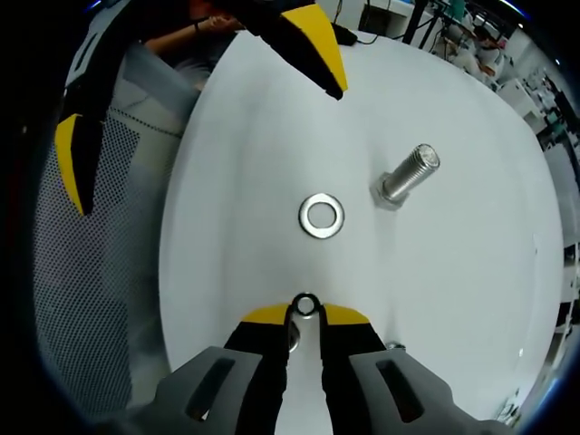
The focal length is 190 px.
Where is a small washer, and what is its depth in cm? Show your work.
Location: (321, 198)
Edges: (305, 200), (337, 232)
Apparent span = sqrt((337 - 305)**2 + (232 - 200)**2) = 45 px
Actual span ~ 3.5 cm
Depth = focal length * actual span / apparent span = 190 * 3.5 / 45 = 14.8 cm
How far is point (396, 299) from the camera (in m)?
0.132
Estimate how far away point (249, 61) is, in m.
0.202
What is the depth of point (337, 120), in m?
0.170
